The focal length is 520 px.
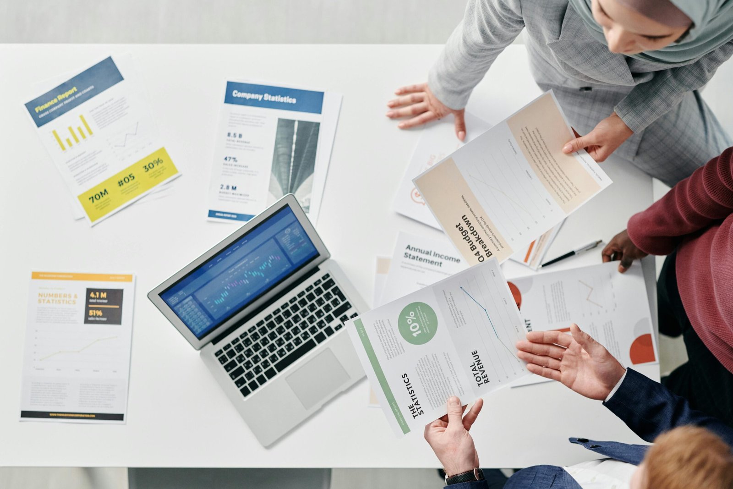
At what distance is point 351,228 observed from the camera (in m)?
1.11

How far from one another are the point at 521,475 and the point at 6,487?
1668 mm

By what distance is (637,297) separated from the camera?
1.07 m

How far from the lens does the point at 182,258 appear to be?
3.62ft

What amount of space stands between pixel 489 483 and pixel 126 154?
1.15 meters

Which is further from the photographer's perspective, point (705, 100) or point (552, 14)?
point (705, 100)

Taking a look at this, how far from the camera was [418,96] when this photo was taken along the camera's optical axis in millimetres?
1117

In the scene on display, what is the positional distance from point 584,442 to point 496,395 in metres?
0.18

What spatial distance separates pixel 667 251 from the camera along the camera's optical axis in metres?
1.03

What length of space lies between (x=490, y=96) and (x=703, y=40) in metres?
0.50

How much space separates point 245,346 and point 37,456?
18.6 inches

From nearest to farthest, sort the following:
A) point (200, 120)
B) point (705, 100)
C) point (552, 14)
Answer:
point (552, 14), point (200, 120), point (705, 100)

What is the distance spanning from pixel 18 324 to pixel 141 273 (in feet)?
0.89

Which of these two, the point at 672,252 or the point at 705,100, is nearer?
the point at 672,252

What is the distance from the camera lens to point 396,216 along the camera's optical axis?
1.11 metres

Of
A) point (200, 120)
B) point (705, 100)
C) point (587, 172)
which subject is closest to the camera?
point (587, 172)

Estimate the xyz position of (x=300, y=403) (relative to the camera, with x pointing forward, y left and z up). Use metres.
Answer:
(1.03, 0.13, -0.31)

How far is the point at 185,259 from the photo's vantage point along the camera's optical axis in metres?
1.10

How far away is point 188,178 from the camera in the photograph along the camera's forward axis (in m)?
1.12

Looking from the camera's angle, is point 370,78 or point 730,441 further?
point 370,78

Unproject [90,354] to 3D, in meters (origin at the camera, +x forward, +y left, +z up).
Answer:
(1.07, 0.56, -0.22)

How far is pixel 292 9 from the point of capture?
189 cm

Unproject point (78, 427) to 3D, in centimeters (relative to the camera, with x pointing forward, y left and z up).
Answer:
(105, 58, -37)
